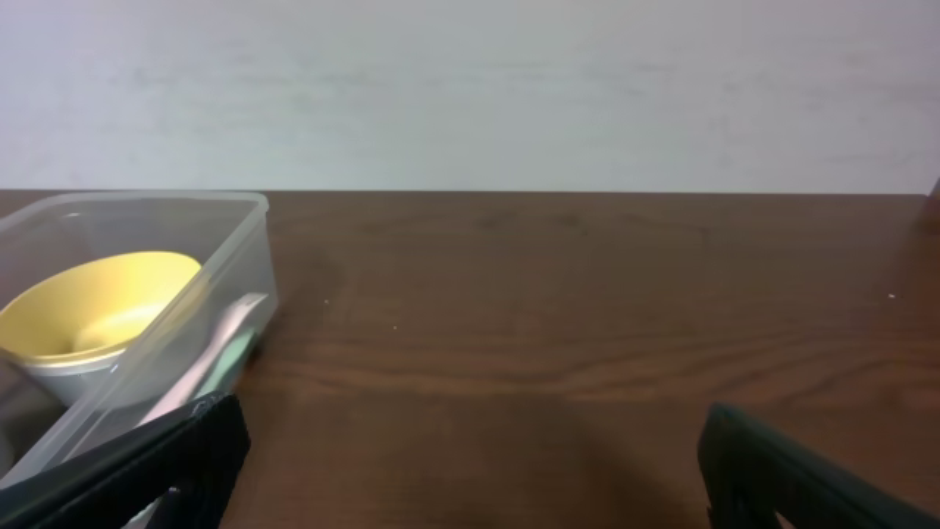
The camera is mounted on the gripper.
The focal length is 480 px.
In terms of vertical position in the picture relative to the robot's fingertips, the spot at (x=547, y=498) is further down.
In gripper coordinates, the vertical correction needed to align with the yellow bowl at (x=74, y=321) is 4.1 inches down.
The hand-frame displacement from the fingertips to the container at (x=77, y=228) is 12.1 inches left, 2.3 inches down and 10.8 inches forward.
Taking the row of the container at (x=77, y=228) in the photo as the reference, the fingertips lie below it.
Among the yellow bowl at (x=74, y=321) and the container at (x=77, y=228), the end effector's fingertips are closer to the yellow bowl.
